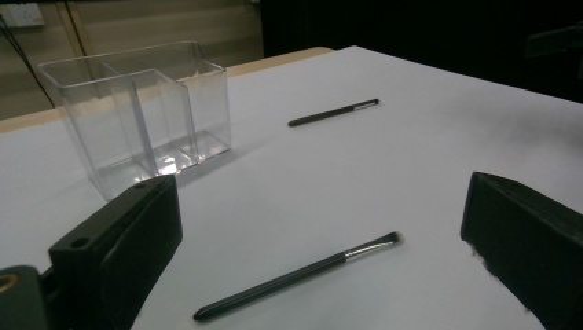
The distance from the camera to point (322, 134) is 35cm.
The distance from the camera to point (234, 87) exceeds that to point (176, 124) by 20cm.
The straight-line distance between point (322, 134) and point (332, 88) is 15cm.
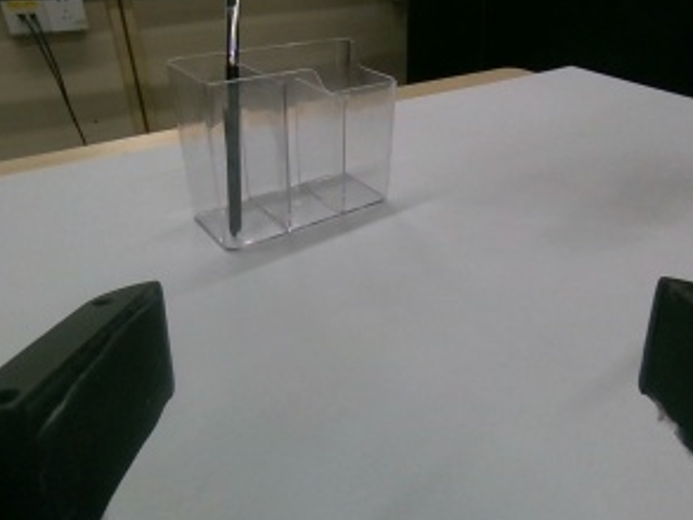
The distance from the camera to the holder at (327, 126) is 31cm.
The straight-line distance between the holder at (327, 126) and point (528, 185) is 18cm.
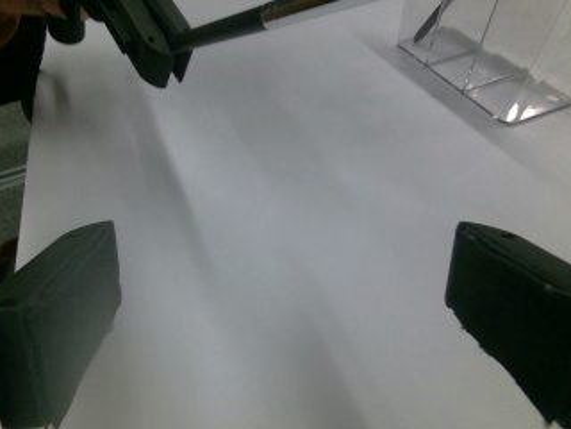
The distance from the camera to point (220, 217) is 22cm.
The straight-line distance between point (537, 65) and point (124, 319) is 27cm.
